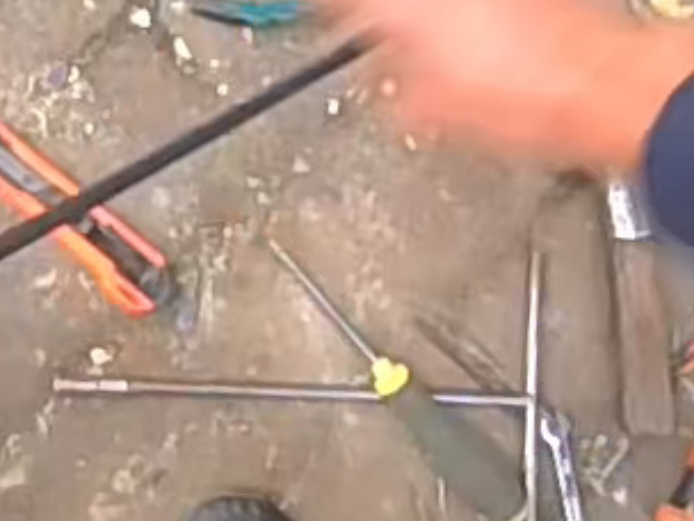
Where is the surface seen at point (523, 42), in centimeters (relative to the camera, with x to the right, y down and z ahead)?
(6.2, -7.7, 50.3)

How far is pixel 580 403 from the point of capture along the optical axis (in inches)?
33.32

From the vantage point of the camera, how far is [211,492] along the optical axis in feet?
2.561

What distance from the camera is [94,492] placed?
765 millimetres

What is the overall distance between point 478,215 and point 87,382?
24.9 centimetres

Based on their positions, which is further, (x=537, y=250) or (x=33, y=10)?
(x=537, y=250)

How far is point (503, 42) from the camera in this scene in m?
0.506

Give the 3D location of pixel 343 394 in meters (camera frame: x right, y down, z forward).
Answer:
(-0.002, 0.076, 0.801)

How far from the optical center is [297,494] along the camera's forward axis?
796 mm

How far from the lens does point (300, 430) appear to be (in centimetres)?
79.8

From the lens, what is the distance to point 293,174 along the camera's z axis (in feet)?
2.642

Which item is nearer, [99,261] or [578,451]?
[99,261]

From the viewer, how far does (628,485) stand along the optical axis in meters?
0.852

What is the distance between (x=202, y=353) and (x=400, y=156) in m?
0.163

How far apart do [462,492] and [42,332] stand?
25.8 cm

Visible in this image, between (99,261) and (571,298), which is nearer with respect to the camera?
(99,261)

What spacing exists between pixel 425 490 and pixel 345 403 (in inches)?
2.72

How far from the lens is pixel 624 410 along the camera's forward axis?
0.845 meters

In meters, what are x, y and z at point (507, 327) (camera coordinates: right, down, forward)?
(0.095, 0.040, 0.838)

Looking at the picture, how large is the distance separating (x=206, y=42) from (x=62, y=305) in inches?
6.69

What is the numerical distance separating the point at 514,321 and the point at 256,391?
0.529 ft
